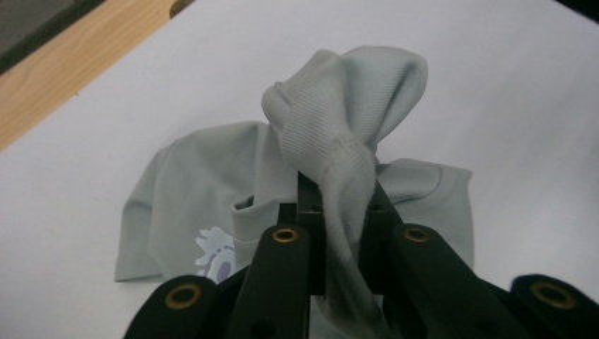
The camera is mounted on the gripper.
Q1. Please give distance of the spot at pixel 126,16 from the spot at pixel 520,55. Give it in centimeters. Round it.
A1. approx. 42 centimetres

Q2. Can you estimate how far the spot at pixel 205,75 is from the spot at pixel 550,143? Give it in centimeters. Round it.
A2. approx. 32 centimetres

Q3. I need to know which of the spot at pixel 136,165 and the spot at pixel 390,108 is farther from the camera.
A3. the spot at pixel 136,165

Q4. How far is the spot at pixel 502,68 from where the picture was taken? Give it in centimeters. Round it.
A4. approx. 29 centimetres

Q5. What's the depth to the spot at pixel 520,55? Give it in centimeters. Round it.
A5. approx. 30 centimetres

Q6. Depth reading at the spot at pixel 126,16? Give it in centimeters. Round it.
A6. approx. 34 centimetres

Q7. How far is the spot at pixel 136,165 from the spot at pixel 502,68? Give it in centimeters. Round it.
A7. approx. 35 centimetres

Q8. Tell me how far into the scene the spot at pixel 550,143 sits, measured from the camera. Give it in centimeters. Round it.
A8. approx. 27 centimetres

